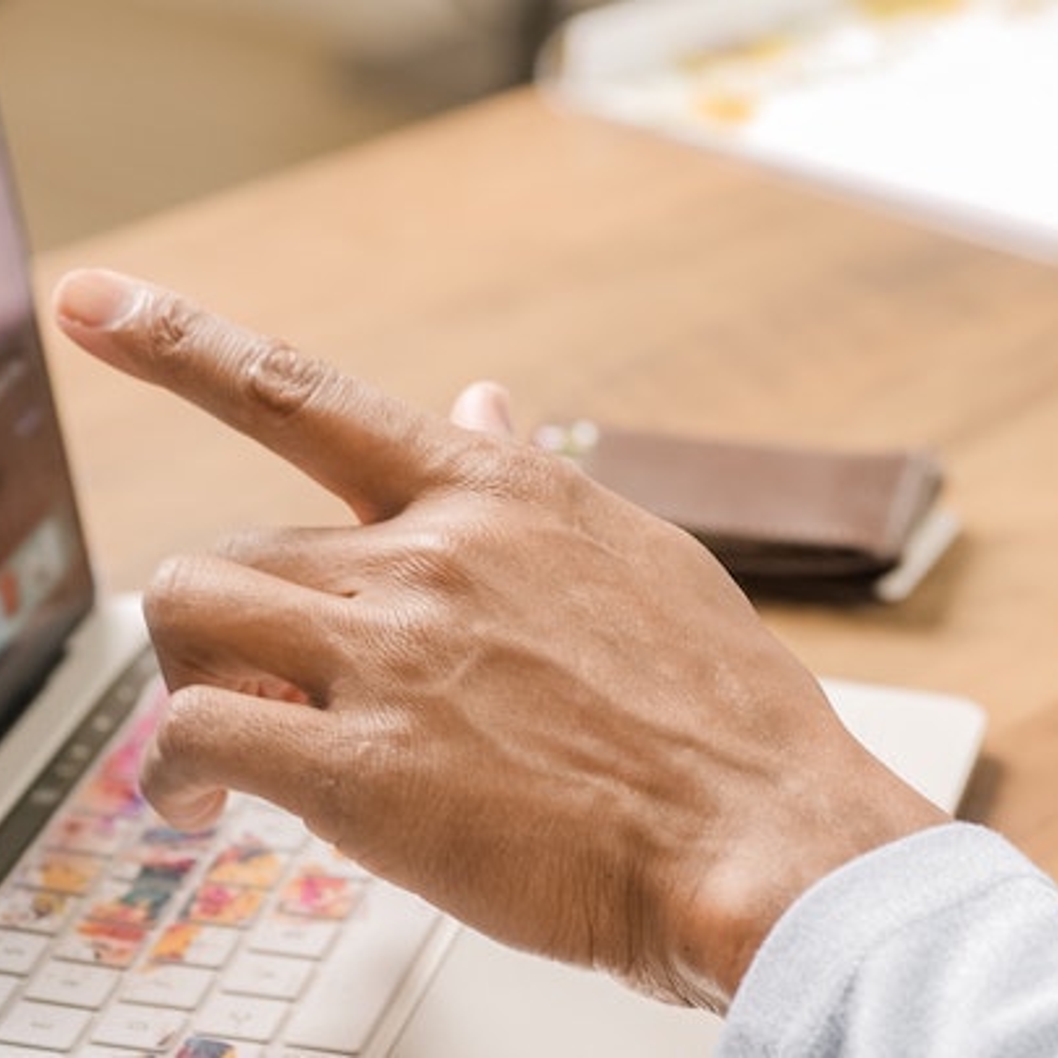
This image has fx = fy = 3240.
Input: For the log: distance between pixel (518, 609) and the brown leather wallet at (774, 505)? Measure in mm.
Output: 180 millimetres
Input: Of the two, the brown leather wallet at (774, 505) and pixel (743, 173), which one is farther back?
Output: pixel (743, 173)
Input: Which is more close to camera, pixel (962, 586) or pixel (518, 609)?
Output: pixel (518, 609)
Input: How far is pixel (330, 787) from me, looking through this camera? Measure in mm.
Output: 570 millimetres
